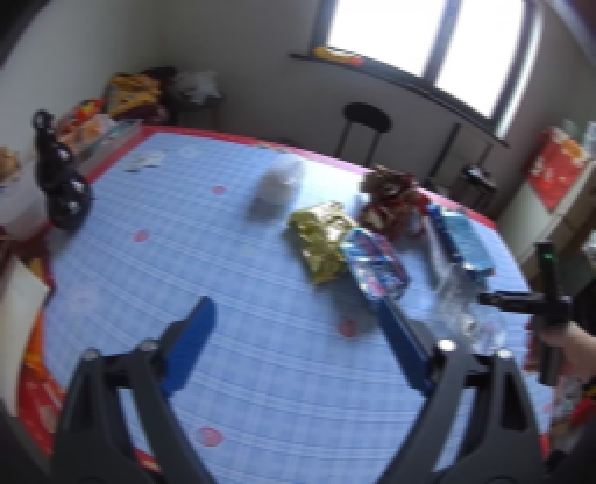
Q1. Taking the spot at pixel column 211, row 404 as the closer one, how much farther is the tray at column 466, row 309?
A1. Approx. 121 millimeters.

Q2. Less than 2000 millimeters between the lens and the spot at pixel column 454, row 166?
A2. Yes.

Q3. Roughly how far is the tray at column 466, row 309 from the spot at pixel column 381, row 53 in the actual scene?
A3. Approx. 1323 millimeters.

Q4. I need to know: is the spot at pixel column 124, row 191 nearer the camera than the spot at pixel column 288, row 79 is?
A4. Yes.

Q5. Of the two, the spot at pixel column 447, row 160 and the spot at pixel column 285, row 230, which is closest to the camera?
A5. The spot at pixel column 285, row 230.

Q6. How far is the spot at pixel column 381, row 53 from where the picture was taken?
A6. Approx. 909 millimeters.

